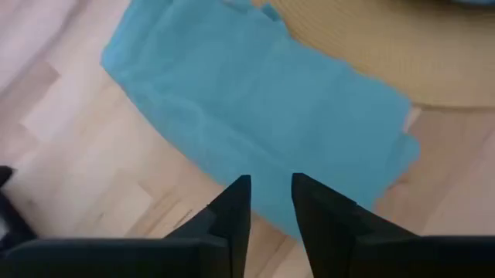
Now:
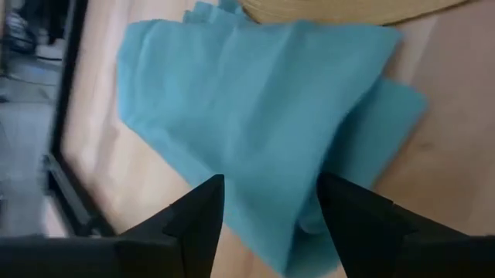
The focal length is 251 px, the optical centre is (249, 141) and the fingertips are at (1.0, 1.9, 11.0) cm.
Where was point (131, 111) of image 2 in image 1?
[126, 66]
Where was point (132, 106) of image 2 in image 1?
[130, 61]
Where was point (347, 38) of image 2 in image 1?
[381, 90]
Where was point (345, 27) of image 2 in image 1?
[379, 81]
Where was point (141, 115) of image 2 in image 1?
[142, 76]
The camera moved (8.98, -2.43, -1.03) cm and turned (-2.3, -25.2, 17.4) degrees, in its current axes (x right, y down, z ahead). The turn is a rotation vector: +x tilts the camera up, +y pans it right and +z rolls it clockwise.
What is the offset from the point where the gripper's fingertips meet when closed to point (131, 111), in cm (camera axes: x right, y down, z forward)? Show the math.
Match in image 1: (126, 66)
Lens distortion: small
Without the rotation = (126, 66) rotated by (2.3, 25.2, -17.4) degrees = (227, 85)
Shift in x = 227 - 131 = 96 px
Pixels from centre = 227 - 249 = -22 px
Depth = (focal length * move right - pixels from centre * move ahead) / shift = (251 * 8.98 - (-22) * (-1.03)) / 96 = (2253.98 - 22.66) / 96 = 2231.32 / 96 = 23.2 cm
Right of the camera = (x - centre x) * depth / focal length = (131 - 249) * 23.2 / 251 = -10.9 cm
Down from the camera = (y - centre y) * depth / focal length = (111 - 141) * 23.2 / 251 = -2.8 cm
Offset = (right, down, depth) - fingertips = (-10.9, -2.8, 23.2) - (1.0, 1.9, 11.0) = (-11.9, -4.7, 12.2) cm
Would the fingertips close on that exact spot? no
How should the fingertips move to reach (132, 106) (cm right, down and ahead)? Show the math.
Match in image 1: (130, 61)
Lens distortion: small
Without the rotation = (130, 61) rotated by (2.3, 25.2, -17.4) degrees = (229, 79)
Shift in x = 229 - 132 = 97 px
Pixels from centre = 229 - 249 = -20 px
Depth = (focal length * move right - pixels from centre * move ahead) / shift = (251 * 8.98 - (-20) * (-1.03)) / 97 = (2253.98 - 20.6) / 97 = 2233.38 / 97 = 23.0 cm
Right of the camera = (x - centre x) * depth / focal length = (132 - 249) * 23.0 / 251 = -10.7 cm
Down from the camera = (y - centre y) * depth / focal length = (106 - 141) * 23.0 / 251 = -3.2 cm
Offset = (right, down, depth) - fingertips = (-10.7, -3.2, 23.0) - (1.0, 1.9, 11.0) = (-11.7, -5.1, 12.0) cm
Would the fingertips close on that exact spot? no
